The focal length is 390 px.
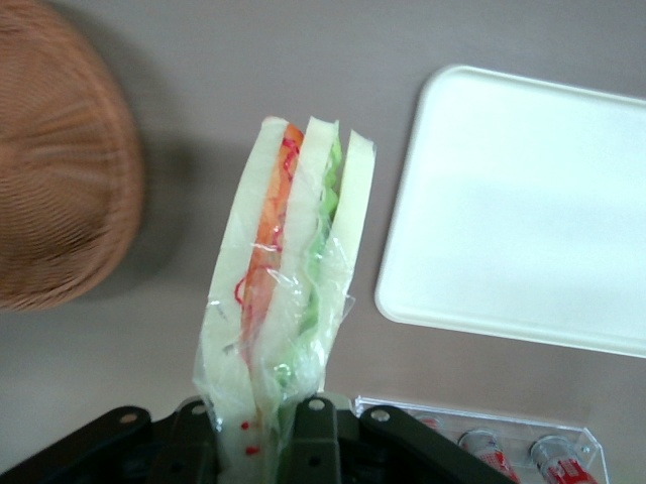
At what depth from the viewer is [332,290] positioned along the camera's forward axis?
132 millimetres

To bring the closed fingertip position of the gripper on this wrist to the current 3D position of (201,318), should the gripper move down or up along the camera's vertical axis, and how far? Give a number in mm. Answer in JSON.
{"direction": "down", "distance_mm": 29}

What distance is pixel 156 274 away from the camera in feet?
1.417

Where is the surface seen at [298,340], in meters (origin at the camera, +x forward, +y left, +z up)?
(0.122, 0.009, -0.029)

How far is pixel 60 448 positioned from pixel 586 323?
0.506 m

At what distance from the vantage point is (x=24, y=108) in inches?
14.12

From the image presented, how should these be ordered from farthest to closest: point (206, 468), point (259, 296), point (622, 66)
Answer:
point (622, 66) > point (259, 296) > point (206, 468)

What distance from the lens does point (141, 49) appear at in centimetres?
35.5

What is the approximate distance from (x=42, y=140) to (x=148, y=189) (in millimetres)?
101

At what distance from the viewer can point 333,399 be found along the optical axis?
5.31 inches

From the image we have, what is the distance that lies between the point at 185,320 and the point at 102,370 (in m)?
0.133

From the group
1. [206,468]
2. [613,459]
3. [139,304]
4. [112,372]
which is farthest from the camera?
[613,459]

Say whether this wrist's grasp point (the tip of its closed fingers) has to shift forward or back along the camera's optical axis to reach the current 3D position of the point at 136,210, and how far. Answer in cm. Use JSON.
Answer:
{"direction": "forward", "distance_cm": 18.9}

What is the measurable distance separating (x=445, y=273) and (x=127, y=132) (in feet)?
1.106

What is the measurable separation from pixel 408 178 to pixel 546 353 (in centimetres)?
27.4

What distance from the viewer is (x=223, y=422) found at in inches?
4.23

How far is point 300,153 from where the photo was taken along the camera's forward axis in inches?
6.07

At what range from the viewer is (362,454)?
10.6 cm

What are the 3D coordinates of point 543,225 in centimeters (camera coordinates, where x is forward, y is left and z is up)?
(40.5, -22.7, 2.3)

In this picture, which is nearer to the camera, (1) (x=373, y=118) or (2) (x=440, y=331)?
(1) (x=373, y=118)

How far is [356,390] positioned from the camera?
485mm

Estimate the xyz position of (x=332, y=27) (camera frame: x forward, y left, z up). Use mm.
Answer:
(348, -6, 197)

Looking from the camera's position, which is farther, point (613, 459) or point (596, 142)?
point (613, 459)

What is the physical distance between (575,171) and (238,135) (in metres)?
0.335

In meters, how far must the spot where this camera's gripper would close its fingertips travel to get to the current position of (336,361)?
0.319

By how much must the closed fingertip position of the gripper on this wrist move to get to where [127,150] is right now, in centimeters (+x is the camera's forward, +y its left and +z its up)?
(16.6, 15.6, 13.4)

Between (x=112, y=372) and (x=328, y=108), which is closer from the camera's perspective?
(x=328, y=108)
